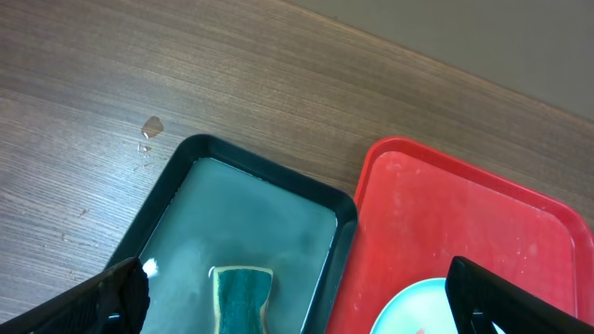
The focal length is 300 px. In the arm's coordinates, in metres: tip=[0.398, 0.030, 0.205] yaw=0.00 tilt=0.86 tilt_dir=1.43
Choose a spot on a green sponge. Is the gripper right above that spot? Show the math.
Green sponge: pixel (242, 282)
Where the gripper would land: (258, 285)
Offset right in the image ≈ -0.015 m
Offset up in the image ≈ 0.002 m
Image right, in the arm's axes = (cos(yaw), sin(yaw)) = (cos(0.00), sin(0.00)) = (1.000, 0.000)
Image up, in the arm's axes = (-sin(yaw), cos(yaw)) = (0.000, 1.000)
Move = offset right × image right + offset up × image up = -0.015 × (1.000, 0.000) + 0.002 × (0.000, 1.000) = (-0.015, 0.002) m
Goal = tip + move = (0.398, 0.030) + (-0.015, 0.002) = (0.383, 0.032) m
Length of the move = √((-0.015)² + 0.002²) = 0.015 m
Lined up (within 0.02 m)? 0.015 < 0.02, so yes
